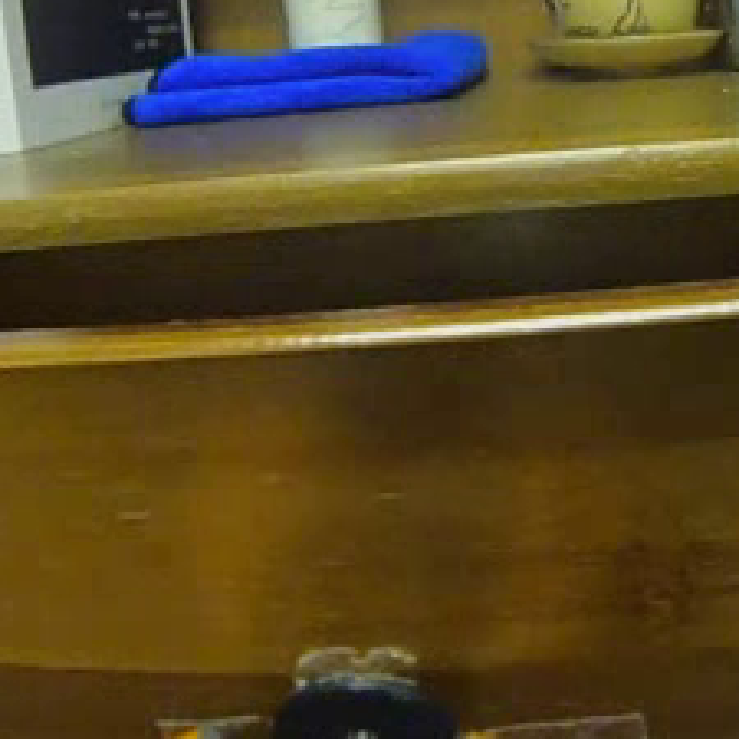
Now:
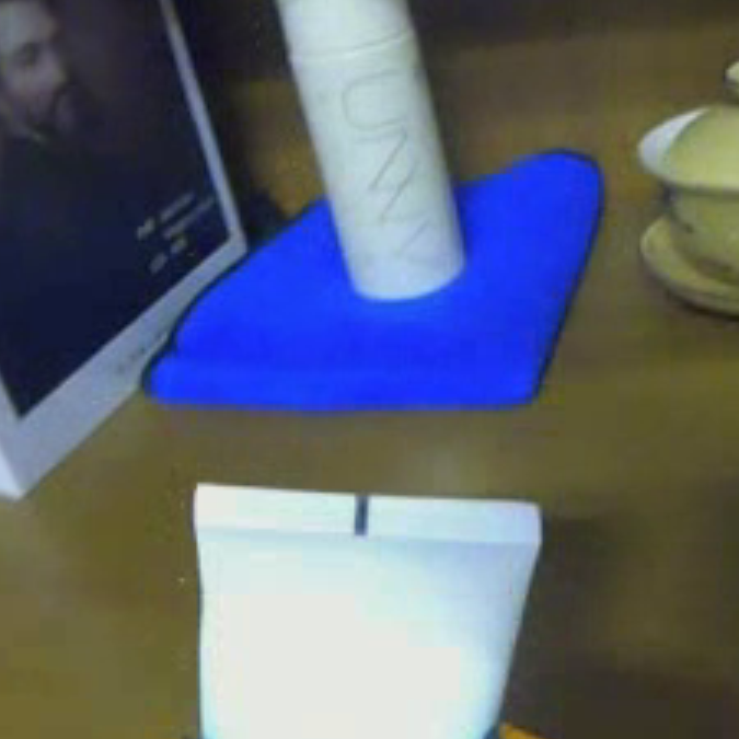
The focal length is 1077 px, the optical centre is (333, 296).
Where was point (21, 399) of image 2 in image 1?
[37, 79]
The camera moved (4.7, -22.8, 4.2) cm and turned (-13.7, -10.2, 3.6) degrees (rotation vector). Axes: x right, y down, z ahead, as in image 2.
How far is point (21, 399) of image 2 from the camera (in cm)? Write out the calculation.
In image 1: (37, 79)
Lens distortion: too large to triangulate
Depth ≈ 34.1 cm
